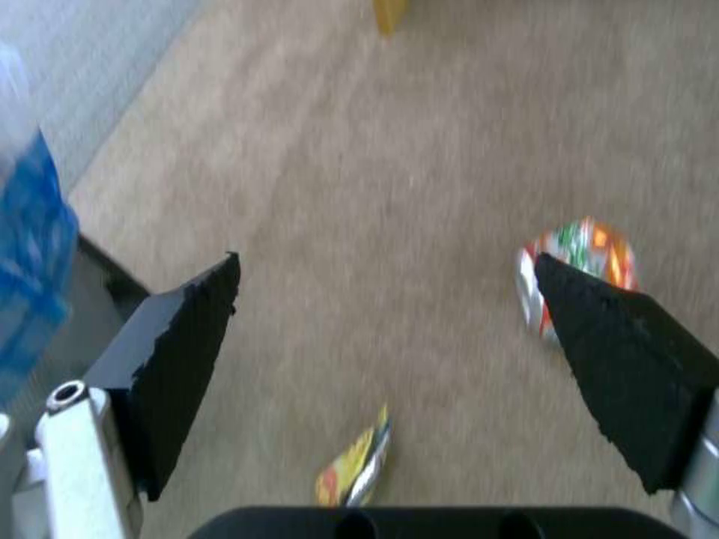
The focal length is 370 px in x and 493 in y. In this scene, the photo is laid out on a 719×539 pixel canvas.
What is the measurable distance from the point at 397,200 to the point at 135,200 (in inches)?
19.92

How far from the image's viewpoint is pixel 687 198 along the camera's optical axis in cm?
39.1

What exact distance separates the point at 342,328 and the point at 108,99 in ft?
2.69

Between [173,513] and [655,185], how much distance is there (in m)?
0.62

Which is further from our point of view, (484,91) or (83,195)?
(83,195)

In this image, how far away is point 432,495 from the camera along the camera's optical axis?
35.6cm

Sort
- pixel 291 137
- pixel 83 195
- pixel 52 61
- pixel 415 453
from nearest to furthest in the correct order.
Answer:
1. pixel 415 453
2. pixel 291 137
3. pixel 83 195
4. pixel 52 61

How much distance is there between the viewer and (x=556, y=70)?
1.672 feet

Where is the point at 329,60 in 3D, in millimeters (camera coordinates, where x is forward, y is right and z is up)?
(675, -59, 293)

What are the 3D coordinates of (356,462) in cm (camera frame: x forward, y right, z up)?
(36.2, -0.5, -14.4)

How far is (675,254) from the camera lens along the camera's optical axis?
0.37 metres

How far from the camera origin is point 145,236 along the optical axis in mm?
631

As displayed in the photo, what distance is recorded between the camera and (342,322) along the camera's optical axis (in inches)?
17.99

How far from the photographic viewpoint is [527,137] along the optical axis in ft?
1.58

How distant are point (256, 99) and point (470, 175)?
16.98 inches

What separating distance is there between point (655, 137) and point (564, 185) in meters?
0.11

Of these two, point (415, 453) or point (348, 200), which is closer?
point (415, 453)

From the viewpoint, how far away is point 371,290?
46.2 cm

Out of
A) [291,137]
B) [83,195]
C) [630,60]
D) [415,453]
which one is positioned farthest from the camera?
[83,195]

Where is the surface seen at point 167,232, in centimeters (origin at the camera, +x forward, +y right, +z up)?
(61.8, -33.0, 4.8)

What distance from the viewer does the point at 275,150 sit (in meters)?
0.62

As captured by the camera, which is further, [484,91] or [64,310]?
[484,91]

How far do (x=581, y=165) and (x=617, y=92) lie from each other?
102 millimetres
